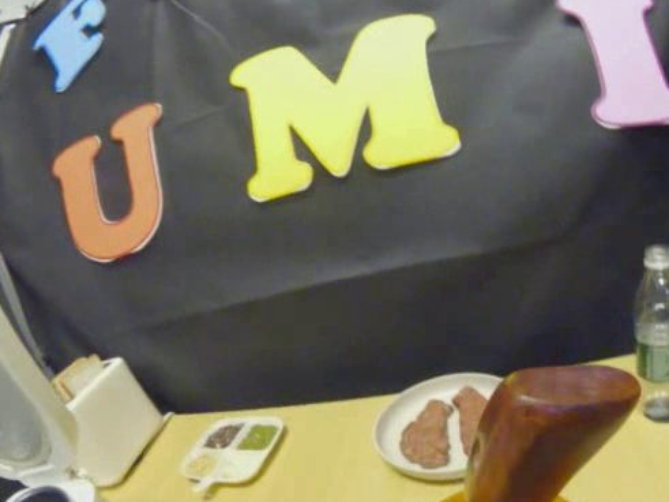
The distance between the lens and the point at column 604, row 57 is 0.556 m.
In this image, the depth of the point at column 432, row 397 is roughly 0.578 m.
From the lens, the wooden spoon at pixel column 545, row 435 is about 0.069 m away.
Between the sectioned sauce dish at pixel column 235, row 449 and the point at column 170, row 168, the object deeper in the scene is the point at column 170, row 168.
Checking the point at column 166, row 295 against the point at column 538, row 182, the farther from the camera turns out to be the point at column 166, row 295.
